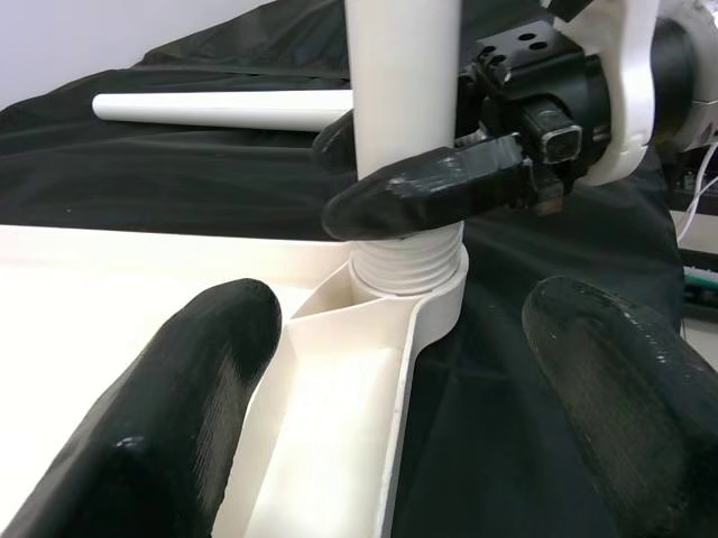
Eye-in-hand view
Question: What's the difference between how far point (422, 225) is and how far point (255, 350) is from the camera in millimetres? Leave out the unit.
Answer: 68

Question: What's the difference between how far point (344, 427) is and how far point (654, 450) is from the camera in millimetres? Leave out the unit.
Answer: 118

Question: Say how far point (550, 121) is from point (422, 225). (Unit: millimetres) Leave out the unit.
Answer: 50

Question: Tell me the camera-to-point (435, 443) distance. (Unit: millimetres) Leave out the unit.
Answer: 178

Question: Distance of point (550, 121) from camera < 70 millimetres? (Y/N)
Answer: N

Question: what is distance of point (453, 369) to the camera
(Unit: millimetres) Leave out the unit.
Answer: 202

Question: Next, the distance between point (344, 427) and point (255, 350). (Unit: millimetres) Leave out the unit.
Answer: 108

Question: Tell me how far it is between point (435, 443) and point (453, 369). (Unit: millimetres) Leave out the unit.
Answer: 36

